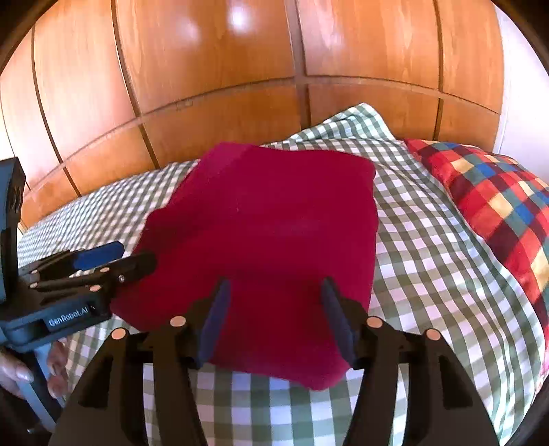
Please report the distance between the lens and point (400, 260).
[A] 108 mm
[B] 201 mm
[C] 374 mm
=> [B]
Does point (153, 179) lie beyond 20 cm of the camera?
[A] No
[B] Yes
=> [B]
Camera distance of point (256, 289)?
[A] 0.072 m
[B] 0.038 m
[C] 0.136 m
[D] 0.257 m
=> [C]
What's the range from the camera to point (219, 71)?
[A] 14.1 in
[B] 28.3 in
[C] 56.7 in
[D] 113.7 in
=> [A]
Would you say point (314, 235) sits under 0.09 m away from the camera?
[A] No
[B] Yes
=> [A]
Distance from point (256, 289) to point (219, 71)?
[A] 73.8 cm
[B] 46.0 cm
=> [B]
